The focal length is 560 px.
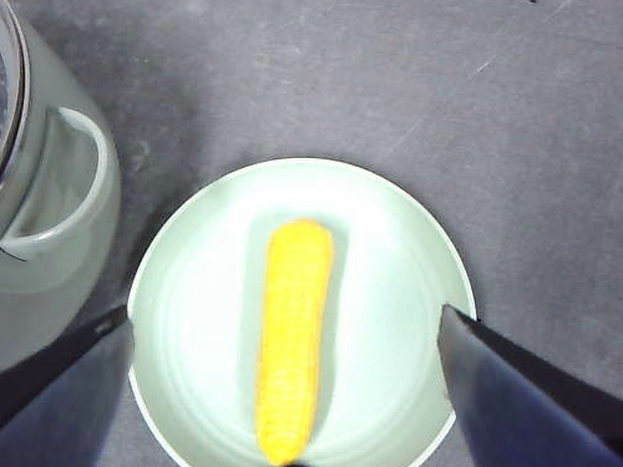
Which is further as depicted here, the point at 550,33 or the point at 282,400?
the point at 550,33

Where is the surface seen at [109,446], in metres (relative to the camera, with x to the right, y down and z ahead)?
(-0.118, 0.124, 0.328)

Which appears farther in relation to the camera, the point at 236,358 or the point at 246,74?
the point at 246,74

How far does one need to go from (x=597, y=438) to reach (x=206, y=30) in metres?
0.41

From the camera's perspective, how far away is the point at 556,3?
417 mm

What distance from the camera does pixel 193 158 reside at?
0.39 metres

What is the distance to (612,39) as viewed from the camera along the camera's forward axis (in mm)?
405

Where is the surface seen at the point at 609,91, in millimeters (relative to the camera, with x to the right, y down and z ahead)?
(203, -97, 391)

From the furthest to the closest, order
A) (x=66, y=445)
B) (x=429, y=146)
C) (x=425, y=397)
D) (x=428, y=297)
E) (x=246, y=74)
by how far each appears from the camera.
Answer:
(x=246, y=74) → (x=429, y=146) → (x=428, y=297) → (x=425, y=397) → (x=66, y=445)

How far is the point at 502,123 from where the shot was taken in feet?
1.27

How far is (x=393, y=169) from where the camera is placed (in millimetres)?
378

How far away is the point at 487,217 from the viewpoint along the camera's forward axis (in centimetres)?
36.5

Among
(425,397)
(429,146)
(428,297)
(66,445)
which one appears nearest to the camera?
(66,445)

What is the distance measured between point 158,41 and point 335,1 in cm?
13.9

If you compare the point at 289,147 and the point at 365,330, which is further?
the point at 289,147

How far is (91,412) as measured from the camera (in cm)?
10.7

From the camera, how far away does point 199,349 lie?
34.0 cm

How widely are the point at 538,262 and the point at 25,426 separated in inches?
12.83

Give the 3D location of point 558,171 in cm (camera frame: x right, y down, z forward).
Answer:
(16.0, -4.1, 37.3)

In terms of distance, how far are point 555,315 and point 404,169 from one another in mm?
127

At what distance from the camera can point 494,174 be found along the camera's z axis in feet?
1.23

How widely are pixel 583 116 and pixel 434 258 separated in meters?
0.15

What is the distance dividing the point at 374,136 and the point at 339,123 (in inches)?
1.02
